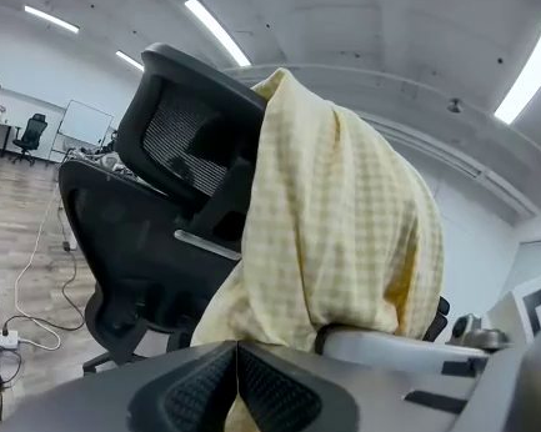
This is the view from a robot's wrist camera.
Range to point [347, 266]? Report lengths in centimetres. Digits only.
8.7

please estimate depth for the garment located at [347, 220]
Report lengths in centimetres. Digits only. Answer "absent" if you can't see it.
9.2

